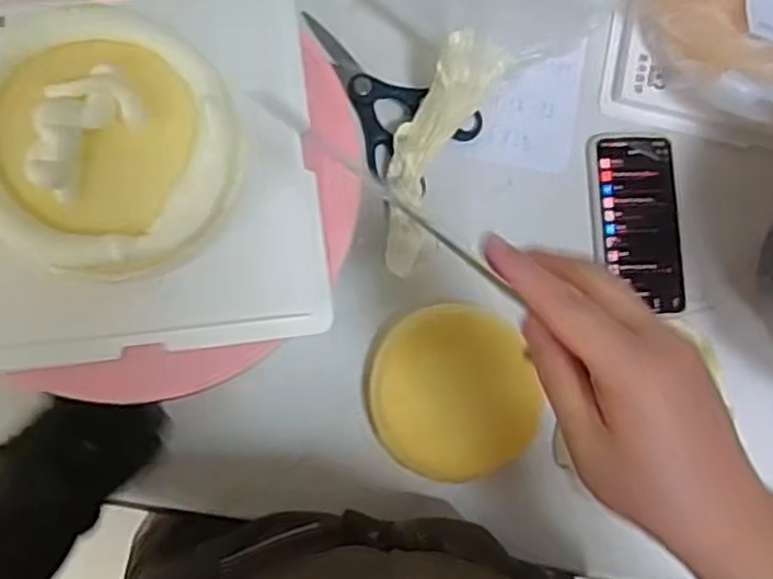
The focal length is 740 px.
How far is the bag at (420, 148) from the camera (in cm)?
62.3
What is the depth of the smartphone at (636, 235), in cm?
66.9
